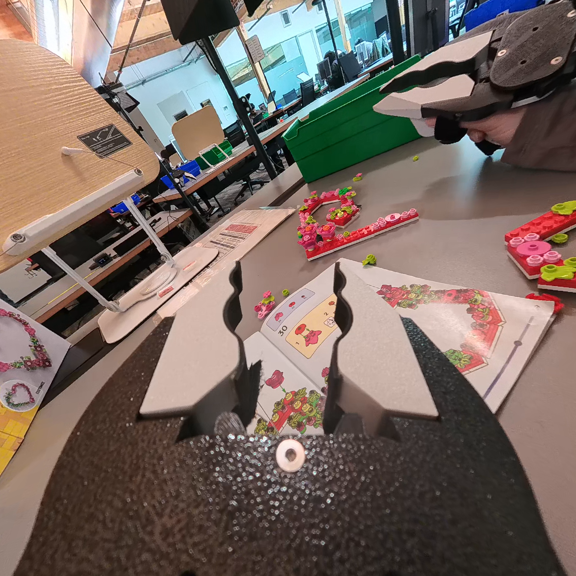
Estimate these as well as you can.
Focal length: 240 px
(1) What is the depth value of the open instruction booklet at (467, 314)?
Solution: 161 mm from the camera.
(2) Depth reading at the spot at (164, 236)?
Solution: The camera is 1548 mm from the spot at (164, 236).
(3) Camera-to-tiny lime stud at (285, 292) range?
Solution: Close to 262 mm.
(4) Depth reading at the white desk lamp at (145, 227)?
Solution: 454 mm.
(5) Can you tell how far the spot at (148, 378) is from the camera?
Solution: 69 mm.
(6) What's the camera depth reading for the grey table at (436, 193)?
Solution: 286 mm from the camera.
(7) Say whether the spot at (76, 8) is located less than 7000 mm from the camera that shot this. True or false?
Solution: True
(8) How much depth separates the spot at (505, 56) from the spot at (273, 194)?
Solution: My estimate is 370 mm.
